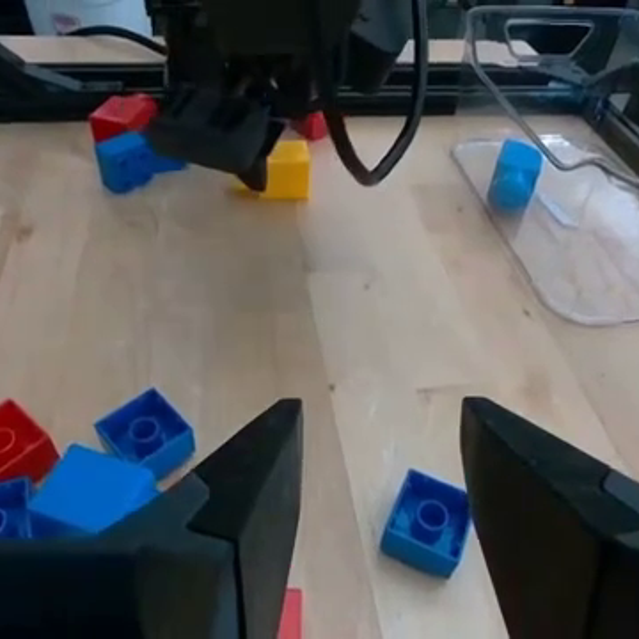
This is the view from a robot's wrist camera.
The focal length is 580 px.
**gripper-frame offset to the small blue block at x=426, y=526?**
Right 3.1 cm, down 10.5 cm, forward 9.5 cm

**Which way and how far, horizontally and vertically, to line the fingers up with the red block at x=0, y=446?**
Left 15.6 cm, down 8.6 cm

**In gripper-forward terms, how far away is the red block at x=0, y=446 from the tips?**
Roughly 12.3 cm

